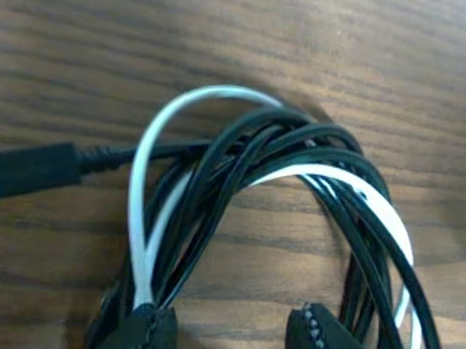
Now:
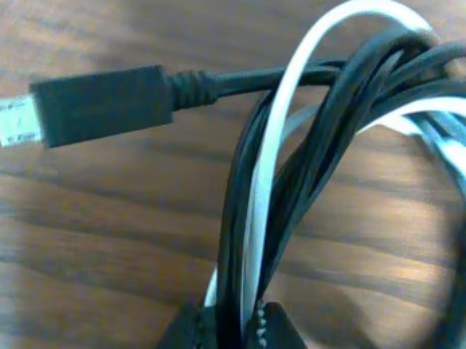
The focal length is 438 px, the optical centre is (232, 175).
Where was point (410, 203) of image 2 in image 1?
[306, 255]
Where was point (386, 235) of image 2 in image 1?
[286, 287]
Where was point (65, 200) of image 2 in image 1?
out of view
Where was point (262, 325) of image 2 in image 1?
on the gripper
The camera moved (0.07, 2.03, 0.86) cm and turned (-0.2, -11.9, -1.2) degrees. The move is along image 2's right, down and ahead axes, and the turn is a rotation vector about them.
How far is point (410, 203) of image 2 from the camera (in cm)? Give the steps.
Match in image 1: (306, 255)
Lens distortion: small
Corrected for the turn = (306, 255) rotated by (0.2, 11.9, 1.2) degrees = (403, 261)
Disparity in y = 261 - 203 = 58 px
Pixels from centre = 261 - 175 = 86 px
Depth = (focal length × move down - pixels from centre × move ahead) / disparity = (438 × 2.03 - 86 × 0.86) / 58 = (889.14 - 73.96) / 58 = 815.18 / 58 = 14.1 cm
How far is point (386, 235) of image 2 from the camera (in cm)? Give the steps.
Match in image 1: (286, 287)
Lens distortion: small
Corrected for the turn = (286, 287) rotated by (0.2, 11.9, 1.2) degrees = (380, 293)
Disparity in y = 293 - 235 = 58 px
Pixels from centre = 293 - 175 = 118 px
Depth = (focal length × move down - pixels from centre × move ahead) / disparity = (438 × 2.03 - 118 × 0.86) / 58 = (889.14 - 101.48) / 58 = 787.66 / 58 = 13.6 cm
